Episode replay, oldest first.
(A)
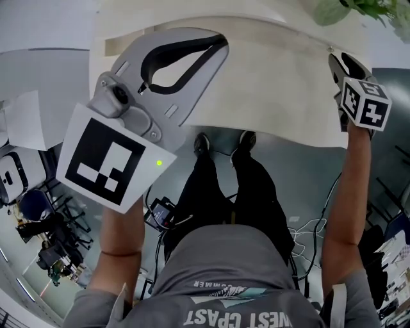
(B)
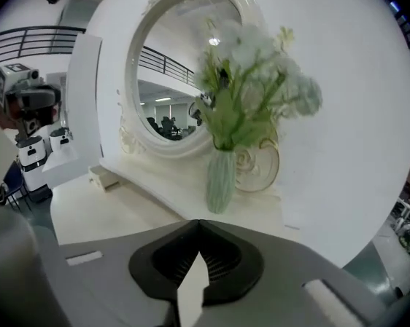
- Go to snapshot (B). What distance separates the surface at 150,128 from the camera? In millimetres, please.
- 404 millimetres
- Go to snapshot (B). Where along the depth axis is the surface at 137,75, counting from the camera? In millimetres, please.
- 357 millimetres
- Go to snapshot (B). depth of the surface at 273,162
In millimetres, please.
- 232 millimetres
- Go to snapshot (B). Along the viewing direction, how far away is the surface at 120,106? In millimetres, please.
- 433 millimetres
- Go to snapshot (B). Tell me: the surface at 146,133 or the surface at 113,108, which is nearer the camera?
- the surface at 146,133
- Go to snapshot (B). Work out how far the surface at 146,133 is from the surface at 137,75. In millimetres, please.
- 278 millimetres
